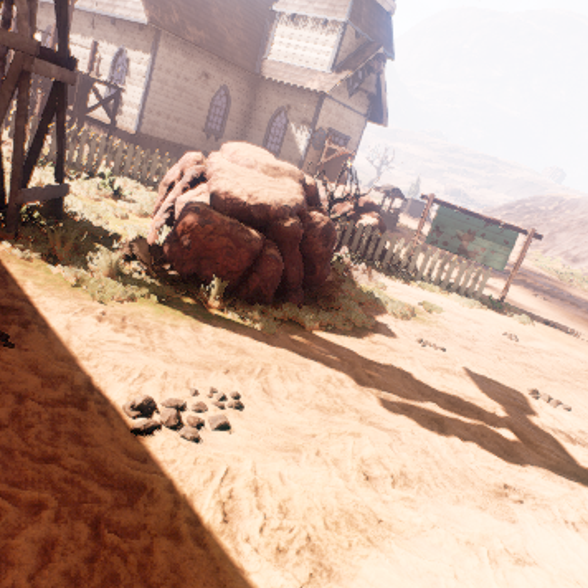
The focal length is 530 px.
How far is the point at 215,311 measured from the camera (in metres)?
6.98

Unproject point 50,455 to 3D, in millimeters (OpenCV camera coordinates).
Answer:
(-1528, 1021, 3286)

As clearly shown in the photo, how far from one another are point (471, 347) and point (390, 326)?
65.1 inches

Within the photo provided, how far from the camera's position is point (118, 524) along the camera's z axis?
2.91 meters

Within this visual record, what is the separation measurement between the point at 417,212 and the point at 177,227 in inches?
2005

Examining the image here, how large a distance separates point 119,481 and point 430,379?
4859 millimetres

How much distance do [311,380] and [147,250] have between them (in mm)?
3025

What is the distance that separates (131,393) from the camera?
4.29m

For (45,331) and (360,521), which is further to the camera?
(45,331)

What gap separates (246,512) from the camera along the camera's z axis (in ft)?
10.9

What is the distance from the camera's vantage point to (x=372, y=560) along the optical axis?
3225 mm

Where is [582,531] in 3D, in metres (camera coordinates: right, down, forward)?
(2.52, 2.08, 4.43)

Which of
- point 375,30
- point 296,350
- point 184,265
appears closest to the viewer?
point 296,350

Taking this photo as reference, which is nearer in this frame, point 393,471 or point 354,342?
point 393,471

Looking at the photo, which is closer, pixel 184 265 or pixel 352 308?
pixel 184 265

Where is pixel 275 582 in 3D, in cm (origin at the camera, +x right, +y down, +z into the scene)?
(-10, 160, 282)

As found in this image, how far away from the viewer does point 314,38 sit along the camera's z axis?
24.5 m

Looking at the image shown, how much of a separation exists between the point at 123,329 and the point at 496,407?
15.5 ft

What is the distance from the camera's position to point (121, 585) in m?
2.51

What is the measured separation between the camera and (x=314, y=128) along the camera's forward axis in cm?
2455

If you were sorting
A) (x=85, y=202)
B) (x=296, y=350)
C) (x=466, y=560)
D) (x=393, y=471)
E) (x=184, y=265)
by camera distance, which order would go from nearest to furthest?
(x=466, y=560) → (x=393, y=471) → (x=296, y=350) → (x=184, y=265) → (x=85, y=202)

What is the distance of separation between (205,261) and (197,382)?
2.78m

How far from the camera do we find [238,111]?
26.2 m
